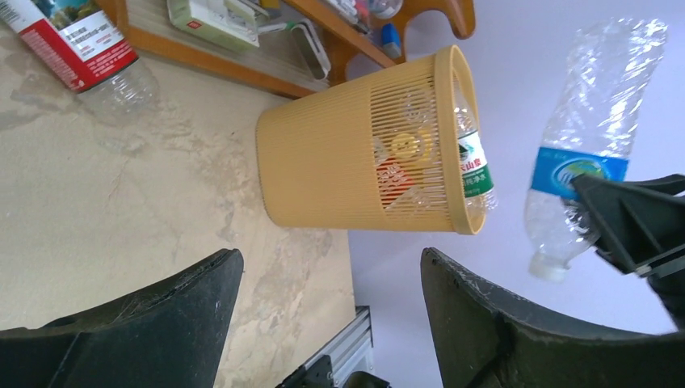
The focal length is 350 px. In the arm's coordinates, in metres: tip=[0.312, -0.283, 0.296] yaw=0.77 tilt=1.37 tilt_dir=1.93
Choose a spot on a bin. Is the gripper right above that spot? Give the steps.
Bin: pixel (360, 171)
Spot straight below the gripper: (19, 271)
Error right in the image ~ 0.249 m
Error up in the image ~ 0.135 m
Image right, in the arm's axes = (cos(yaw), sin(yaw)) = (cos(0.77), sin(0.77)) = (0.718, 0.696)
Image up, in the arm's axes = (-sin(yaw), cos(yaw)) = (-0.696, 0.718)
Move = error right * image right + error up * image up = 0.249 * (0.718, 0.696) + 0.135 * (-0.696, 0.718) = (0.085, 0.270) m
New position = tip + move = (0.312, -0.283) + (0.085, 0.270) = (0.397, -0.013) m
Distance to move = sqrt(0.085**2 + 0.270**2) = 0.283 m
Lined up (within 0.02 m)? 0.283 >= 0.02, so no
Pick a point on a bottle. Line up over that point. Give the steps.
Bottle: pixel (617, 52)
Spot straight below the gripper: (19, 271)
Error right in the image ~ 0.176 m
Error up in the image ~ 0.170 m
Image right, in the arm's axes = (cos(yaw), sin(yaw)) = (cos(0.77), sin(0.77)) = (0.718, 0.696)
Image up, in the arm's axes = (-sin(yaw), cos(yaw)) = (-0.696, 0.718)
Move = error right * image right + error up * image up = 0.176 * (0.718, 0.696) + 0.170 * (-0.696, 0.718) = (0.008, 0.245) m
New position = tip + move = (0.312, -0.283) + (0.008, 0.245) = (0.320, -0.038) m
Distance to move = sqrt(0.008**2 + 0.245**2) = 0.245 m
Lined up already (within 0.02 m)? 0.245 >= 0.02, so no
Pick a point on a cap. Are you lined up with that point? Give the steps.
Cap: pixel (548, 270)
Spot straight below the gripper: (19, 271)
Error right in the image ~ 0.235 m
Error up in the image ~ 0.005 m
Image right, in the arm's axes = (cos(yaw), sin(yaw)) = (cos(0.77), sin(0.77)) = (0.718, 0.696)
Image up, in the arm's axes = (-sin(yaw), cos(yaw)) = (-0.696, 0.718)
Move = error right * image right + error up * image up = 0.235 * (0.718, 0.696) + 0.005 * (-0.696, 0.718) = (0.165, 0.167) m
New position = tip + move = (0.312, -0.283) + (0.165, 0.167) = (0.477, -0.116) m
Distance to move = sqrt(0.165**2 + 0.167**2) = 0.235 m
Lined up (within 0.02 m)? 0.235 >= 0.02, so no
